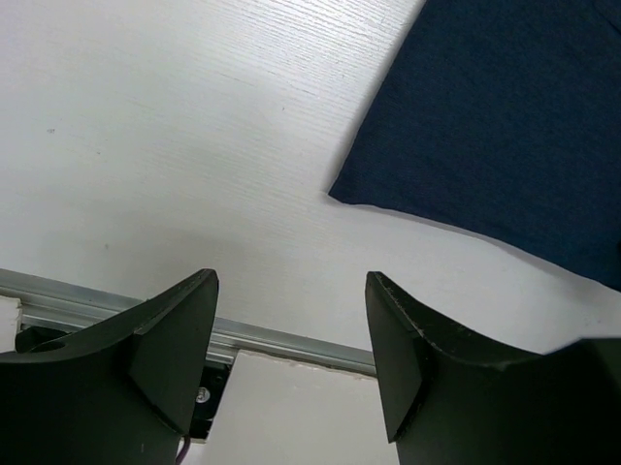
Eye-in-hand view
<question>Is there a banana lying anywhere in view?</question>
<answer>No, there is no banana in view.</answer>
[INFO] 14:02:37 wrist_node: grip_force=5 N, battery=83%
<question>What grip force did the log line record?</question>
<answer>5 N</answer>
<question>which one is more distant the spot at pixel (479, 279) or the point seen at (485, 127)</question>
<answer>spot at pixel (479, 279)</answer>
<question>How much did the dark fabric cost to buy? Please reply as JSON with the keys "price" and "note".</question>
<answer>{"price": null, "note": "The photo can't show what the fabric cost."}</answer>
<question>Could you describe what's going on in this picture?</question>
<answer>A piece of dark navy fabric lies on a pale, faintly grained surface, reaching in from the upper right. Two black gripper fingers come in from the bottom corners, held apart with nothing between them. A metal strip runs along the lower edge of the surface, with white panels and some dark hardware below it.</answer>
